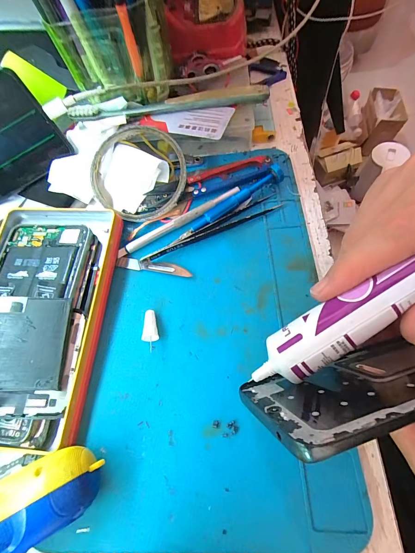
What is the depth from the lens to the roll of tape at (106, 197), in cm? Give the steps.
Edge pixels: (138, 125), (138, 222)
True size parallel to the image plane ≈ 8.5 cm
Size in pixels = 222 − 125 = 97 px
Focal length ≈ 270 px
Distance = focal length × true size / size in pixels = 270 × 8.5 / 97 = 23.7 cm
